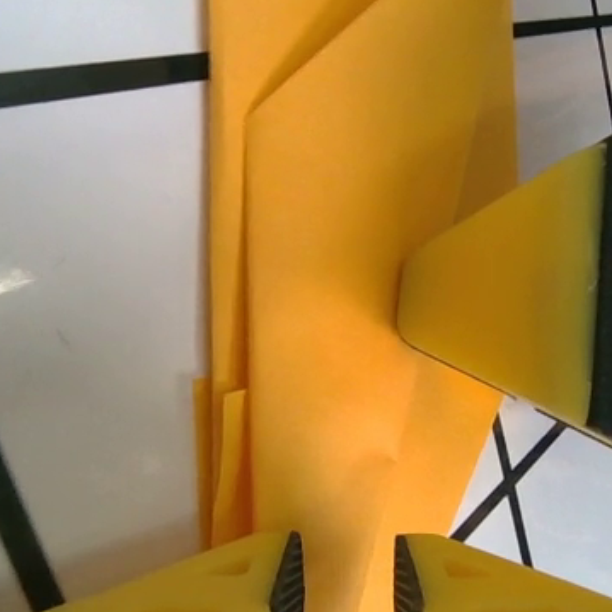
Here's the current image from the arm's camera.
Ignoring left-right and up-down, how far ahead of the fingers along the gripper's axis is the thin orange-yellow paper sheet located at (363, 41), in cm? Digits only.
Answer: 5.3
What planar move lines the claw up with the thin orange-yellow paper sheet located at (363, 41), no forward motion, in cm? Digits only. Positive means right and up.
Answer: (+0.2, +6.4)
